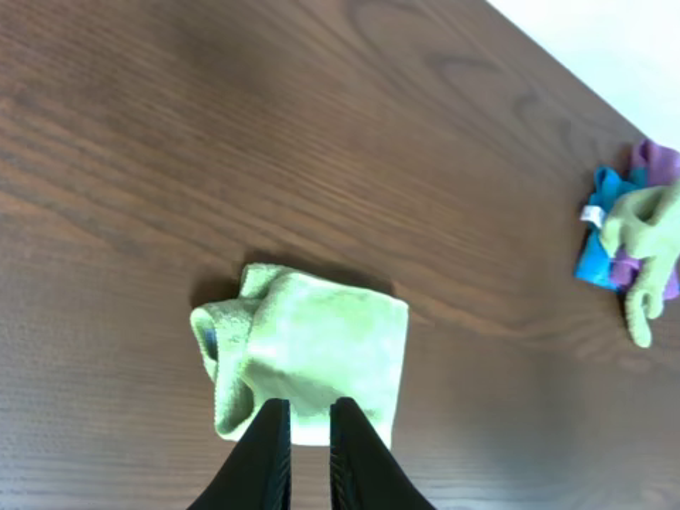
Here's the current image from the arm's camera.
depth from camera for pixel (82, 427)

Depth: 0.256 metres.

depth from camera for pixel (582, 88)

Depth: 0.626 metres.

depth from camera for pixel (64, 272)

Depth: 0.253 metres.

